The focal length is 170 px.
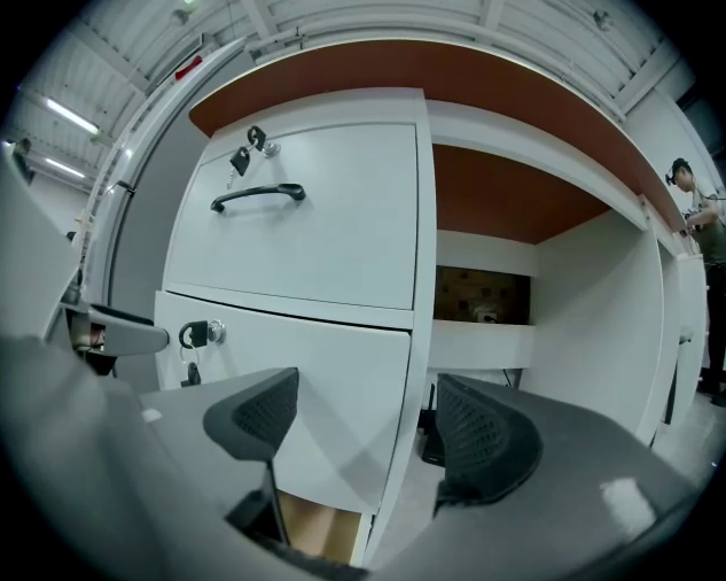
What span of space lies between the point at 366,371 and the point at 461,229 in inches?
21.24

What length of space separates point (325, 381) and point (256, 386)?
6.4cm

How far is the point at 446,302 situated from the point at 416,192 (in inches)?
23.61

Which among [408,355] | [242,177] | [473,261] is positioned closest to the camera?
[408,355]

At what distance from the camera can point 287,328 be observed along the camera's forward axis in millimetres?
124

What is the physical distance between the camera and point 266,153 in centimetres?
13.9

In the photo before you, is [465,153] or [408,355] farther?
[465,153]

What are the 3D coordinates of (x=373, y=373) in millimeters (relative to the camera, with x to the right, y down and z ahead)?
(7, 58, 114)

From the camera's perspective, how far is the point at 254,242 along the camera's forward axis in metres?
0.14

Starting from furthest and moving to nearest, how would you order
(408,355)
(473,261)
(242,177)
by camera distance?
1. (473,261)
2. (242,177)
3. (408,355)

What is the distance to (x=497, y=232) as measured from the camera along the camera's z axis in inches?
17.69

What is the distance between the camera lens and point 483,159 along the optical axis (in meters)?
0.15

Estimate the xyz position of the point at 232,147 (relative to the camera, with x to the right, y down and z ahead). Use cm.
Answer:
(-17.3, -18.8, 15.5)

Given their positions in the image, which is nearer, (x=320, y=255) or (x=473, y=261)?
(x=320, y=255)

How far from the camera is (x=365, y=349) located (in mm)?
115

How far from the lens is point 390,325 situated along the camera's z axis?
11.4cm

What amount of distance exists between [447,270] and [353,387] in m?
0.64

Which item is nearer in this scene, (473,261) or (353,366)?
(353,366)

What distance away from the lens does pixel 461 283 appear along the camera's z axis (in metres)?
0.63

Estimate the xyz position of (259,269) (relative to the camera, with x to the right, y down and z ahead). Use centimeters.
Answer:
(-8.6, -1.8, 13.2)

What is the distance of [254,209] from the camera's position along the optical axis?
0.14m

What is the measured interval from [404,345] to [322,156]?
0.17 m

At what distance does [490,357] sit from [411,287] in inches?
21.85
